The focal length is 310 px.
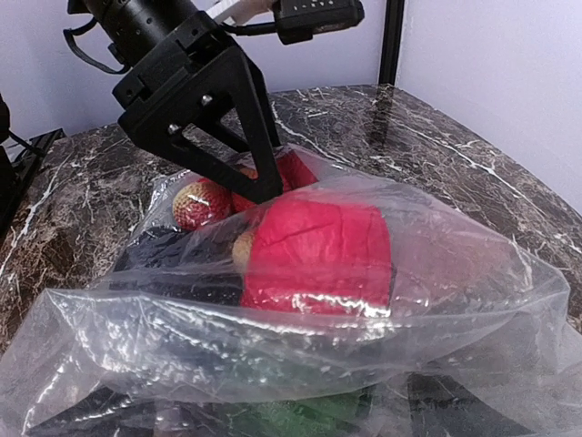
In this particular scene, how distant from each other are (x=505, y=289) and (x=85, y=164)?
0.514 m

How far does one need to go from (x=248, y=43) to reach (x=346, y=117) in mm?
246

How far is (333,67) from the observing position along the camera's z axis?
623 millimetres

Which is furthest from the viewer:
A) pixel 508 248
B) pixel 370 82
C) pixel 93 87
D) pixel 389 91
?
pixel 370 82

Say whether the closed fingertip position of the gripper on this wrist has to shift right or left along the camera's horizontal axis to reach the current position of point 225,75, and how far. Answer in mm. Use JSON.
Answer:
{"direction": "left", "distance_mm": 26}

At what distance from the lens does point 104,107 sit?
0.495 metres

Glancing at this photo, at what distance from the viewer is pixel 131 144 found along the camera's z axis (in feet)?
1.347

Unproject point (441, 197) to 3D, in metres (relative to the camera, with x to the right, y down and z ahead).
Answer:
(0.175, -0.024, 0.313)

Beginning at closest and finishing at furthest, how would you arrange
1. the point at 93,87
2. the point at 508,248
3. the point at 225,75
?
the point at 225,75 → the point at 508,248 → the point at 93,87

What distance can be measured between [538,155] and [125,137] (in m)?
0.646

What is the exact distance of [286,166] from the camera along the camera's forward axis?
0.196m

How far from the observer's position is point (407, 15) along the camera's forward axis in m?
0.543

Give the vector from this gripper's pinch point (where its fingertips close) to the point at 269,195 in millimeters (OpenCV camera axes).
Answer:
(-7, -65, 74)

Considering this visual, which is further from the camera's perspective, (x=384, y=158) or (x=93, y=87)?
(x=93, y=87)

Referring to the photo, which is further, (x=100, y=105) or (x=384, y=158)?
(x=100, y=105)

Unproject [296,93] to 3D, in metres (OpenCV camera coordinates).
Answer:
(0.025, -0.237, 0.555)

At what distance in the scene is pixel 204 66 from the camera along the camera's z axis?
0.129 m

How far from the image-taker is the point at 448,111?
529 mm

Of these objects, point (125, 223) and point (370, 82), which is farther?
point (370, 82)

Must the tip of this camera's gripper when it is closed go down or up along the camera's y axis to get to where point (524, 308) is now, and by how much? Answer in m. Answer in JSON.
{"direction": "down", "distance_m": 0.023}

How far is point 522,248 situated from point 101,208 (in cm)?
44.5

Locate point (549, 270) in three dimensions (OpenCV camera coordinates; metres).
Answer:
(0.265, 0.051, 0.227)

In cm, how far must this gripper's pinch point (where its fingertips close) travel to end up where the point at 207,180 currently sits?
13.6

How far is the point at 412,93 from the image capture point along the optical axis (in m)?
0.617

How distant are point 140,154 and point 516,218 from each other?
47.9cm

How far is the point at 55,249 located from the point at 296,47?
0.552 metres

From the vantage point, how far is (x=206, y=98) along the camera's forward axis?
0.139 metres
